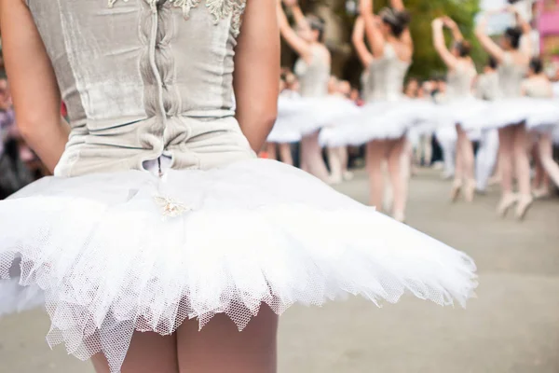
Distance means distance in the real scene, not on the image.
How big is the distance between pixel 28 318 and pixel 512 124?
19.8ft

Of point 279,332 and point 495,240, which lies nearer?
point 279,332

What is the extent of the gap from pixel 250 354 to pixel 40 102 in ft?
2.30

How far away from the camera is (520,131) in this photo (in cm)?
827

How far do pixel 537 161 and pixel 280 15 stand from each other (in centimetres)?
432

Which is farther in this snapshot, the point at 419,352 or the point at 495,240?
the point at 495,240

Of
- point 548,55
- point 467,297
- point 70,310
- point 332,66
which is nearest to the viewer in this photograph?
point 70,310

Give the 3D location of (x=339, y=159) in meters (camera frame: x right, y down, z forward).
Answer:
(1.19, -0.52, 13.77)

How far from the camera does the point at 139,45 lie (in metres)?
1.37

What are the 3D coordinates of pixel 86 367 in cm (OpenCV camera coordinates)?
(-99, 93, 357)

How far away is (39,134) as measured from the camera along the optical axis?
5.04ft

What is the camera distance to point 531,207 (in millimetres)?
9086

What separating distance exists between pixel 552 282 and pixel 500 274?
39cm

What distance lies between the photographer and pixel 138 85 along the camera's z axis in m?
1.39

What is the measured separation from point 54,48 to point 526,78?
8.49 meters

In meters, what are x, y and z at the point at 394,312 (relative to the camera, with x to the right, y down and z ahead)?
(0.72, 0.79, 4.39)

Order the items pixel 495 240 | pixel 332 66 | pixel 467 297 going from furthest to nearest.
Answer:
pixel 332 66 > pixel 495 240 > pixel 467 297

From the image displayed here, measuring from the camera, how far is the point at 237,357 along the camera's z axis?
1.32m

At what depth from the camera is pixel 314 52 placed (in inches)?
377

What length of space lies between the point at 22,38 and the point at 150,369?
0.72 metres

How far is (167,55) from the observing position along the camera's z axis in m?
1.38

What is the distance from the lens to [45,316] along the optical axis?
4.57 metres

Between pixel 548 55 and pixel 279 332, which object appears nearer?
pixel 279 332
